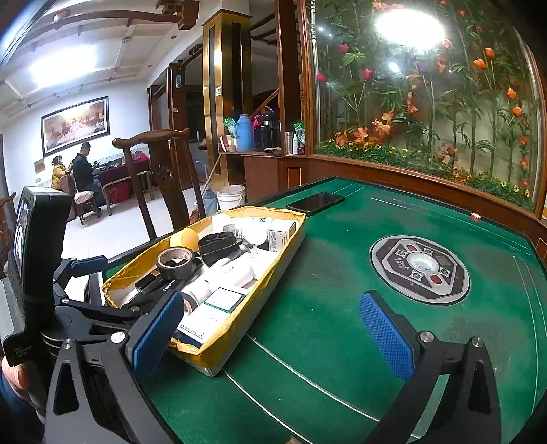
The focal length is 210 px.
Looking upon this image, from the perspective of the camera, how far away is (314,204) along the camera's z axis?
503 mm

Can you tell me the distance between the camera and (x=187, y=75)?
10.020 ft

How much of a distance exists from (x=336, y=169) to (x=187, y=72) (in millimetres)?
3656

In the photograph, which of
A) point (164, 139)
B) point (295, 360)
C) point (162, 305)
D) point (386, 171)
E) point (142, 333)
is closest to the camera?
point (142, 333)

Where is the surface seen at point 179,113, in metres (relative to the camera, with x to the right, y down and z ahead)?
(-1.662, -2.060, 3.061)

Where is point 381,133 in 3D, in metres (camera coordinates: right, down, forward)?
(0.709, -0.626, 1.136)

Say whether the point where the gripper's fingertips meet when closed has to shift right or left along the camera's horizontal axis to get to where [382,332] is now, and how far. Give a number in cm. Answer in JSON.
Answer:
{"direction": "right", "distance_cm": 5.1}

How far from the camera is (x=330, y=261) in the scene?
31.0cm

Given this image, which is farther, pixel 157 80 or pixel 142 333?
pixel 157 80

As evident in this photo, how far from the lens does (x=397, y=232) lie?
37.9 cm

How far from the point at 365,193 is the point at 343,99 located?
1.062 m

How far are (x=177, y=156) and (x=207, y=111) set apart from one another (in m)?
1.497

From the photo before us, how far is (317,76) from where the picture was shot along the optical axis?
1262 millimetres

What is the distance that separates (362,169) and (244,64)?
1804mm

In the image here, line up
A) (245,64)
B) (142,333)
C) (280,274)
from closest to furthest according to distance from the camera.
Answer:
1. (142,333)
2. (280,274)
3. (245,64)

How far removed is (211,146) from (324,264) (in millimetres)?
2338

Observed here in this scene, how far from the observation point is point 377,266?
0.287 meters

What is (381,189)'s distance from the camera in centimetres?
65.4

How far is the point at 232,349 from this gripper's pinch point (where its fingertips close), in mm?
89

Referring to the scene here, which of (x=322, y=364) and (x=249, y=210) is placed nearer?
(x=322, y=364)

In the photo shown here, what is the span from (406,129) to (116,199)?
4154mm

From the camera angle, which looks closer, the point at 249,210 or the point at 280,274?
the point at 280,274

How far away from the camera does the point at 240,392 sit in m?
0.138

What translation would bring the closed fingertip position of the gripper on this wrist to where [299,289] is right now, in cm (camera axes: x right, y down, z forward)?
(3.3, 4.0, 13.0)

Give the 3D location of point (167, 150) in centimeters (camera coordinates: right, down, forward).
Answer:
(-47.3, -35.7, 81.4)

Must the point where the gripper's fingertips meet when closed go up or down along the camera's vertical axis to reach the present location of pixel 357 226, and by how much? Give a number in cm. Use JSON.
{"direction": "up", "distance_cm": 4.3}

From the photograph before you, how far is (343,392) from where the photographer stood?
133 millimetres
